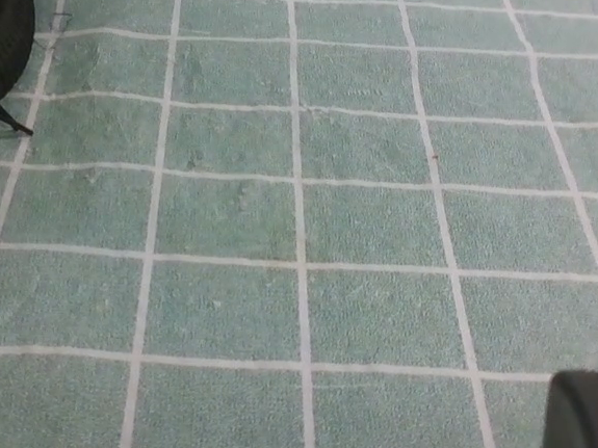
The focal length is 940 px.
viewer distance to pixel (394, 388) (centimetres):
26.9
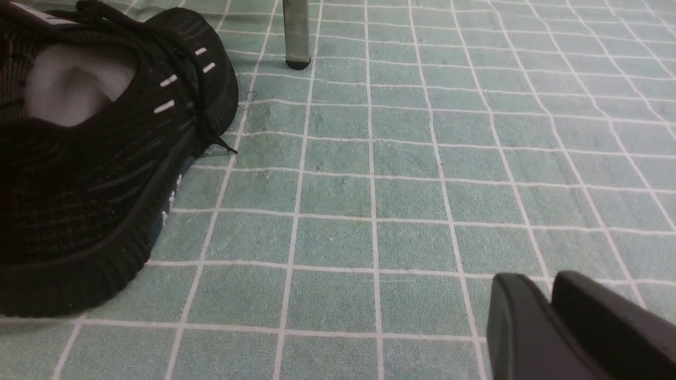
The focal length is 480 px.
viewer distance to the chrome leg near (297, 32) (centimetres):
41.4
